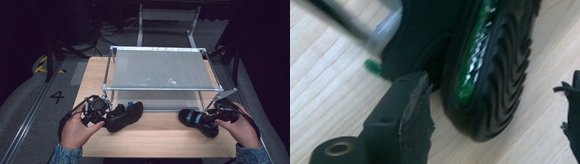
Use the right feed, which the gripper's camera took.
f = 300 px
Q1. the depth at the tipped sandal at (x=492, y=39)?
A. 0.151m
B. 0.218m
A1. A

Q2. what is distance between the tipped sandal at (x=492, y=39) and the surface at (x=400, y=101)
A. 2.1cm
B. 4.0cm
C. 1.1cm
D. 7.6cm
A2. D

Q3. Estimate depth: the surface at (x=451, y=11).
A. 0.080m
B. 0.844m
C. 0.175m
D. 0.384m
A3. C

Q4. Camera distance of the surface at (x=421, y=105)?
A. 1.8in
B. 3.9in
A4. B

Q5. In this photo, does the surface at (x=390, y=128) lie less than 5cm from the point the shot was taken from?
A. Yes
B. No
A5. B

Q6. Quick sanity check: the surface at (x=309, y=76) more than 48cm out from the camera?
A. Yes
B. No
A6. B

